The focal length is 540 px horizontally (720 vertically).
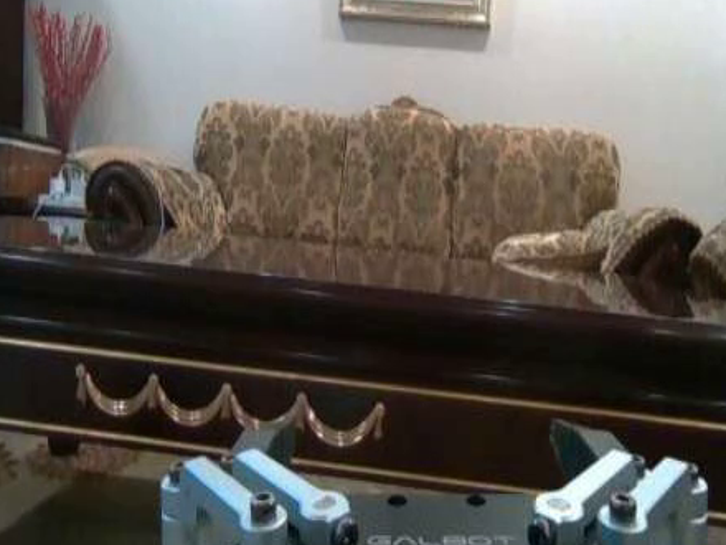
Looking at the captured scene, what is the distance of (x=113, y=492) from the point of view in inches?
56.31

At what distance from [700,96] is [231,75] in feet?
8.31

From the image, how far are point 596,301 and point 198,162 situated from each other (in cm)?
227.3

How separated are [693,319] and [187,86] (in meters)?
2.86

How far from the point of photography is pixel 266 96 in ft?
9.80

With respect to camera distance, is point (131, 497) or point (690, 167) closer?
point (131, 497)

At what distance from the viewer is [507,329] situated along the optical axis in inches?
28.79

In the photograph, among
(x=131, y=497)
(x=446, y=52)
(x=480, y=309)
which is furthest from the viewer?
(x=446, y=52)

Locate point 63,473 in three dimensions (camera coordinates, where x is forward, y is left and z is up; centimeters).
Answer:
(150.3, 80.8, -40.6)

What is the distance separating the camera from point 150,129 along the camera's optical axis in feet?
10.07

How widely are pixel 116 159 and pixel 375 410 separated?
1.74m

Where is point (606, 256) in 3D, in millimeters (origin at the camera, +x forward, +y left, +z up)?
(1937, -909, 45)

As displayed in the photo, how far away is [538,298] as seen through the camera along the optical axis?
2.631 ft

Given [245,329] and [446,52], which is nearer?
[245,329]

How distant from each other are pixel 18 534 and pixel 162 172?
4.065ft

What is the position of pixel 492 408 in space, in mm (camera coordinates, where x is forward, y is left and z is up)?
(768, -189, -147)

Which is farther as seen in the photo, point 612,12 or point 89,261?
point 612,12

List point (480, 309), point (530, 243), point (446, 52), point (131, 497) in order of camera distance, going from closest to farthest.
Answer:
point (480, 309) < point (131, 497) < point (530, 243) < point (446, 52)

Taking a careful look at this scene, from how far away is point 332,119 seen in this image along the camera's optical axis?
2703 mm

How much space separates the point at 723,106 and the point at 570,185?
3.319ft

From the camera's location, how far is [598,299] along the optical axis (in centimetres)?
84.3

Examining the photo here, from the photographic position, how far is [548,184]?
247.5 cm

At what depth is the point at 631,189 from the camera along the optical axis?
2763 millimetres
